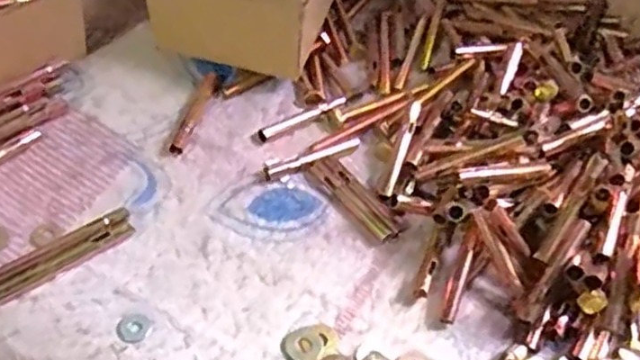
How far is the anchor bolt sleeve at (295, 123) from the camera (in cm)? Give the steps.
Opposite edges: (255, 139), (346, 100)
True size ≈ 8.1 cm
Size in the image = √((346 − 255)² + (139 − 100)²) = 99 px
Focal length ≈ 660 px
Depth = focal length × true size ÷ size in the image = 660 × 8.1 ÷ 99 = 54.0 cm
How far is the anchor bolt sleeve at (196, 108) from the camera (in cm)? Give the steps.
Opposite edges: (216, 72), (170, 154)
True size ≈ 7.5 cm
Size in the image = √((216 − 170)² + (154 − 72)²) = 94 px
Depth = focal length × true size ÷ size in the image = 660 × 7.5 ÷ 94 = 52.7 cm
